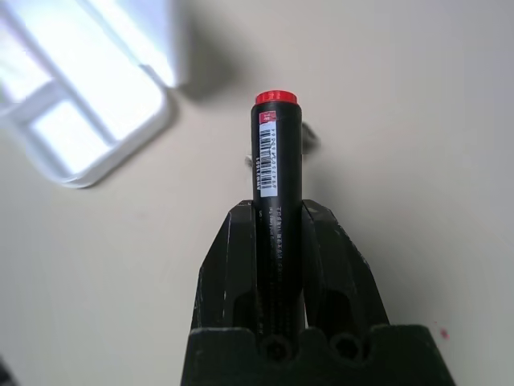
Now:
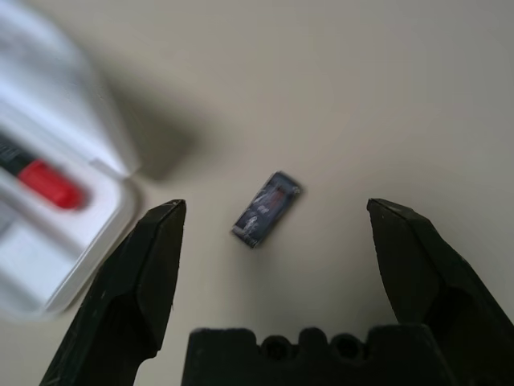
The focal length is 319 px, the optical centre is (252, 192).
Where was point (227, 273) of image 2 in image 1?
[234, 195]
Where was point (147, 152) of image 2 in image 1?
[191, 72]
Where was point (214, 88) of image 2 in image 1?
[267, 30]
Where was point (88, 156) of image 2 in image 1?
[141, 60]
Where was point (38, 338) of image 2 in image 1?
[65, 201]
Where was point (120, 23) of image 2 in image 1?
out of view
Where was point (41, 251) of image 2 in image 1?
[81, 131]
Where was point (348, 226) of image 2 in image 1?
[347, 186]
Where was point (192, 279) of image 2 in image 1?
[203, 191]
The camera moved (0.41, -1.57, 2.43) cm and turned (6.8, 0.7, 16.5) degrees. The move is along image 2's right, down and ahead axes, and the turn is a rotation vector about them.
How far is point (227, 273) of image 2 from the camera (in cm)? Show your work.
Same point in image 1: (234, 195)
Lens distortion: small
Corrected for the turn = (234, 195) rotated by (-6.8, -0.7, -16.5) degrees = (237, 238)
Disparity in y = 238 − 273 = -35 px
Pixels from centre = 238 − 192 = 46 px
Depth = (focal length × move down − pixels from centre × move ahead) / disparity = (319 × (-1.57) − 46 × 2.43) / (-35) = (-500.83 − 111.78) / (-35) = -612.61 / (-35) = 17.5 cm
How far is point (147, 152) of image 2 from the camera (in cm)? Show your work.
Same point in image 1: (191, 72)
Lens distortion: small
Corrected for the turn = (191, 72) rotated by (-6.8, -0.7, -16.5) degrees = (164, 135)
Disparity in x = 164 − 147 = 17 px
Pixels from centre = 164 − 252 = -88 px
Depth = (focal length × move right − pixels from centre × move ahead) / disparity = (319 × 0.41 − (-88) × 2.43) / 17 = (130.79 − (-213.84)) / 17 = 344.63 / 17 = 20.3 cm
